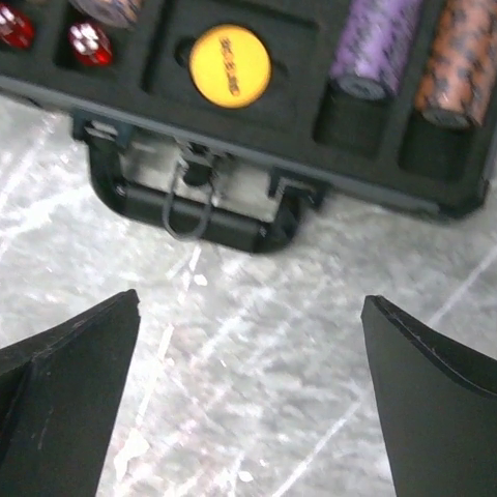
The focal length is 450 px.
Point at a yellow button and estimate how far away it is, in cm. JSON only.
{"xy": [229, 64], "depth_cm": 27.5}
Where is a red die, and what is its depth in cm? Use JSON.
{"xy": [91, 46], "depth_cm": 26.2}
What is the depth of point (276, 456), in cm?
31.6
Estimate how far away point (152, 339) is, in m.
0.314
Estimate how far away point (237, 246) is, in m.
0.298
